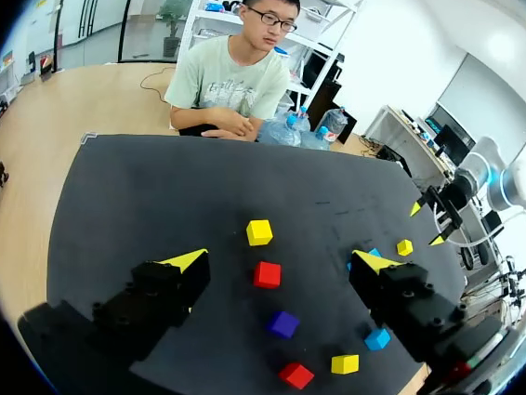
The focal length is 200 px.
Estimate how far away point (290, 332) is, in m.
0.196
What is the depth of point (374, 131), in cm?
288.2
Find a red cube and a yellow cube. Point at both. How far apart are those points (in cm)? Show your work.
Red cube: pixel (267, 274), depth ≈ 24.4 cm
Yellow cube: pixel (258, 230), depth ≈ 28.5 cm
Offset in the image plane ≈ 5.5 cm
Depth offset = 28.5 - 24.4 = 4.1 cm
Straight-line distance = sqrt(offset in the image plane^2 + depth offset^2) = sqrt(5.5^2 + 4.1^2) = 6.9 cm
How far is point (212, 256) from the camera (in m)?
0.257
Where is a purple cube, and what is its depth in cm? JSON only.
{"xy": [283, 323], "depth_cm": 20.2}
